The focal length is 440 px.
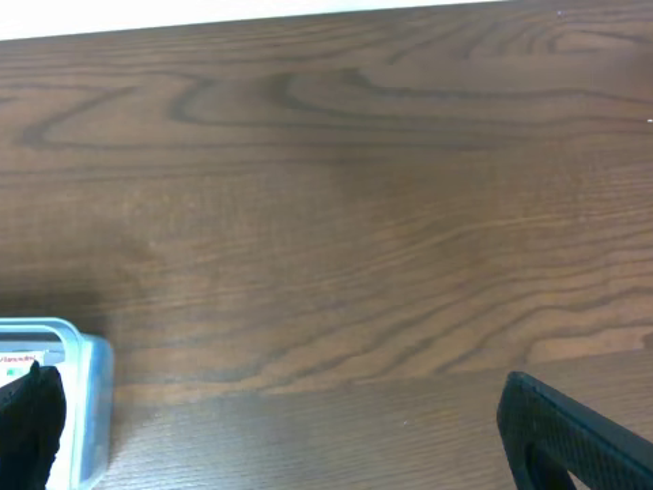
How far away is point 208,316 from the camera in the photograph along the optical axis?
35.9cm

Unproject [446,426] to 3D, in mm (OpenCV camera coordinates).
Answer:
(95, 145, 364)

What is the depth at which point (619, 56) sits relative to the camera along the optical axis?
0.466 metres

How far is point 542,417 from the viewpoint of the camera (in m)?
0.085

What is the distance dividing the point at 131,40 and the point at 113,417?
1.124 ft

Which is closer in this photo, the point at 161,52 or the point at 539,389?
the point at 539,389

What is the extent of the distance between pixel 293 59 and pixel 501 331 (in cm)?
31.0

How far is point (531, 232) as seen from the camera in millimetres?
411

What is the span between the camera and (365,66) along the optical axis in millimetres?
430

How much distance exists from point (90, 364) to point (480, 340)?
30.8 cm

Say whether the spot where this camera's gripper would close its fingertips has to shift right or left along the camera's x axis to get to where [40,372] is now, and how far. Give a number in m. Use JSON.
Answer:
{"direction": "left", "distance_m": 0.047}

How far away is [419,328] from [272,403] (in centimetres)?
13.6

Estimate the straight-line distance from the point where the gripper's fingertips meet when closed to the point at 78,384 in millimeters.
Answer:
261

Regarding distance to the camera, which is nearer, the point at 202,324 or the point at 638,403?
the point at 202,324

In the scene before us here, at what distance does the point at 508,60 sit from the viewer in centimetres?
45.0

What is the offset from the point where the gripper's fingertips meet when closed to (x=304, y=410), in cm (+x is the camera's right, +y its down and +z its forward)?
(-0.8, 9.7, 25.8)

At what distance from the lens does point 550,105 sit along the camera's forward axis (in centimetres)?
44.4

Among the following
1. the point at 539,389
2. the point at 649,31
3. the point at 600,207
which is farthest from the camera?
the point at 649,31

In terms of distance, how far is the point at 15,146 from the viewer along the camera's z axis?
0.370m

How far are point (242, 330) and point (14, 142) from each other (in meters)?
0.269

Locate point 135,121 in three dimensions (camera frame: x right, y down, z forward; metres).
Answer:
(-0.176, -0.113, 0.389)

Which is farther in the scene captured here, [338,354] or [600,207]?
[600,207]

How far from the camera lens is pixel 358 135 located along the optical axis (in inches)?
16.27

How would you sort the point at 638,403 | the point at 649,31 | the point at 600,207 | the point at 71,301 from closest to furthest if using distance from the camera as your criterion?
1. the point at 71,301
2. the point at 638,403
3. the point at 600,207
4. the point at 649,31

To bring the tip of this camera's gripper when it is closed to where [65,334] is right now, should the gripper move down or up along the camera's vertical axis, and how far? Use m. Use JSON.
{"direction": "down", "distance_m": 0.031}

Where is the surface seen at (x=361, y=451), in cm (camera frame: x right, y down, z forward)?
(2.6, 16.2, 35.1)

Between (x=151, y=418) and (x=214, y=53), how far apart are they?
1.089 ft
